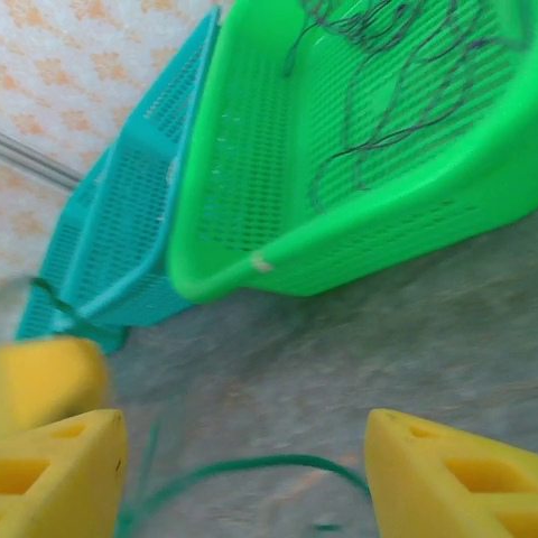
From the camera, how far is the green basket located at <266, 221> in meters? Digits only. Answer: 0.365
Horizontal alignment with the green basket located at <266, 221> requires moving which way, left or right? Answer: right
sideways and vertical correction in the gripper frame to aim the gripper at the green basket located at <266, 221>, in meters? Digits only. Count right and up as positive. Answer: 0.018, -0.054
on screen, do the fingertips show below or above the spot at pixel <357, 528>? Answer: above
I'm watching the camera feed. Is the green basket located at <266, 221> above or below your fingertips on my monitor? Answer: above
